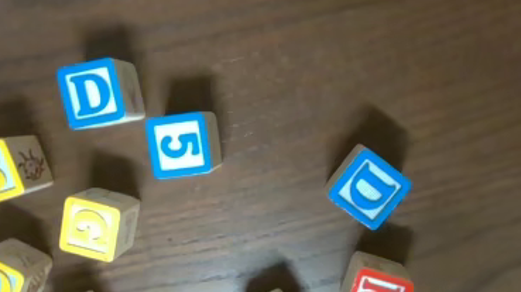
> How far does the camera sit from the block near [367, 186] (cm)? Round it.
22
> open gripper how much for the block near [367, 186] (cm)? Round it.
3
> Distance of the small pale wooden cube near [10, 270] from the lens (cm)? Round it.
25
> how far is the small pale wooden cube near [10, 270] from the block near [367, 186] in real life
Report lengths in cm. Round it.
20
